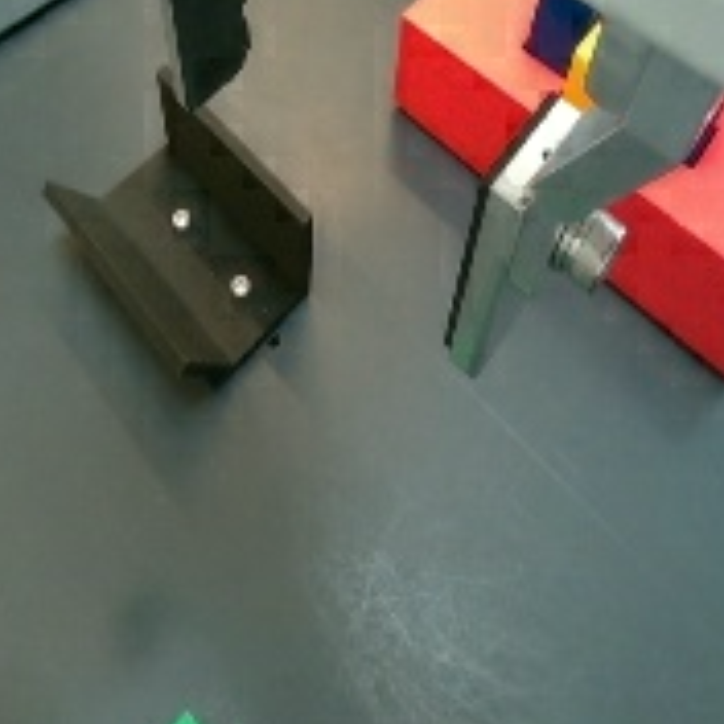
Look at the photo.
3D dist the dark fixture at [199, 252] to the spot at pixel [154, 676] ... 0.170m
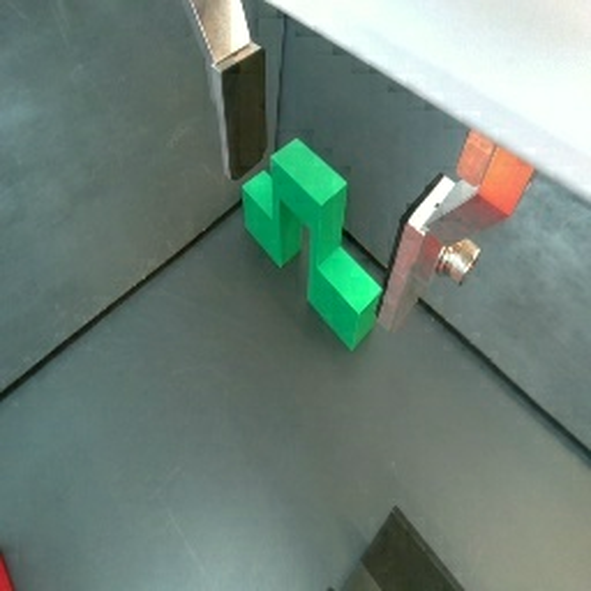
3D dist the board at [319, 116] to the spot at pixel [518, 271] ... 0.237m
